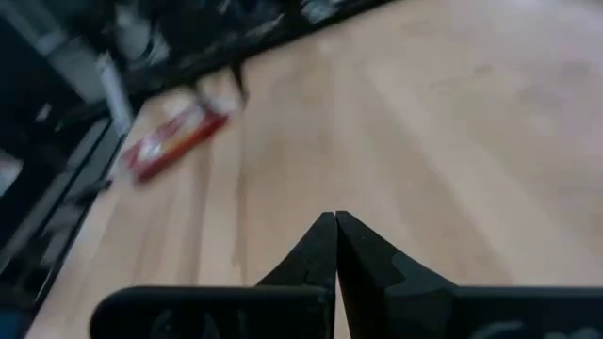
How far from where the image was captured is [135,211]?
14.68 inches

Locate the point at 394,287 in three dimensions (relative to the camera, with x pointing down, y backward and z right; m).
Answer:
(0.022, -0.057, 0.017)

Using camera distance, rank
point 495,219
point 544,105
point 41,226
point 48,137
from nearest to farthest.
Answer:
point 495,219 < point 544,105 < point 41,226 < point 48,137

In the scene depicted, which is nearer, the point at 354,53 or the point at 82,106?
the point at 354,53

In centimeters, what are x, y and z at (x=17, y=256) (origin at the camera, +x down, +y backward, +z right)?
(10.6, -37.6, -35.3)

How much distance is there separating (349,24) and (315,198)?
421 millimetres

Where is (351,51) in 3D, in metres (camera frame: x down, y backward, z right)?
(-0.193, -0.491, 0.079)

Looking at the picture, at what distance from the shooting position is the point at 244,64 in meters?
0.603

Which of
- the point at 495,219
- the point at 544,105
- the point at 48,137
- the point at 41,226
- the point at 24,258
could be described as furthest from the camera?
the point at 48,137

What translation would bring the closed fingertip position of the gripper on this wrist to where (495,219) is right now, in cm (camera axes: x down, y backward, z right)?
(1.7, -11.4, 13.1)

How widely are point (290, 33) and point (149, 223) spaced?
44.9 centimetres

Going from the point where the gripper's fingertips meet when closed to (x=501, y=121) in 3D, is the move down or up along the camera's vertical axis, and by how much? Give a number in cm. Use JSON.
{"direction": "up", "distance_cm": 6.5}

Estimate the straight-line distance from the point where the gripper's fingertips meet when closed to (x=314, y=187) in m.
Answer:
0.196

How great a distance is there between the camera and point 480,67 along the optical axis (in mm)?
355

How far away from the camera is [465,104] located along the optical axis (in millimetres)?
319

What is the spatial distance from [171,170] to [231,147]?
88mm

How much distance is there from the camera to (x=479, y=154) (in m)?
0.270

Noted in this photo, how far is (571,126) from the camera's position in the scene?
25.9 cm

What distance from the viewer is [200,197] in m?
0.353

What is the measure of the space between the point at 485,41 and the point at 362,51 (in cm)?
16.9

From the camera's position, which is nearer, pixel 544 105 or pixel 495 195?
pixel 495 195

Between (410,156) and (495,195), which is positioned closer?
(495,195)

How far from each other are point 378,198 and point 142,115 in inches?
19.93

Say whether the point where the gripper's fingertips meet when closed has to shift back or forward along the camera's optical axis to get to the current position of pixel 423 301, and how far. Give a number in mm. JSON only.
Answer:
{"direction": "back", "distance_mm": 66}

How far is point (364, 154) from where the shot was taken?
31.6cm

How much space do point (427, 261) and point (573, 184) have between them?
124 millimetres

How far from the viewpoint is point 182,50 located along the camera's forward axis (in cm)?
35.8
